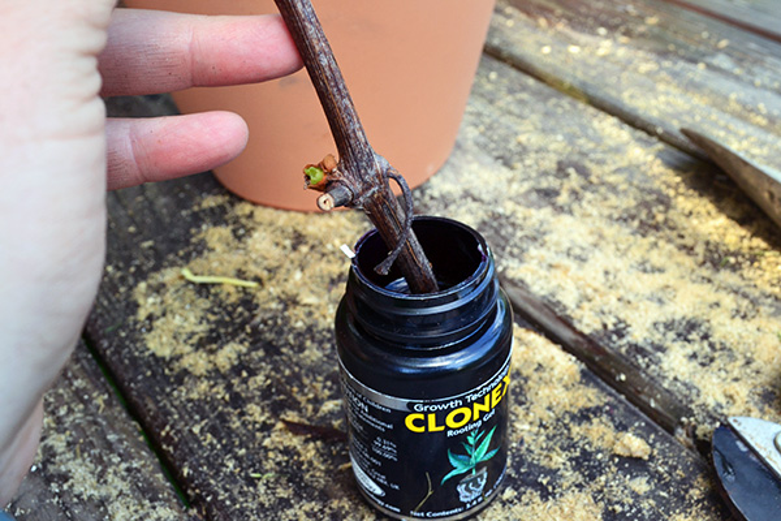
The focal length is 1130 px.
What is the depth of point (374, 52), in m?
0.376
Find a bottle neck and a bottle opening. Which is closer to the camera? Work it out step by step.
Bottle neck: pixel (426, 309), depth ≈ 29.5 cm
Bottle opening: pixel (436, 245), depth ≈ 33.3 cm
Compare the depths: 29.5 < 33.3
Answer: bottle neck
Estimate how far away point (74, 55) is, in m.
0.270
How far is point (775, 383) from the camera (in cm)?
36.3
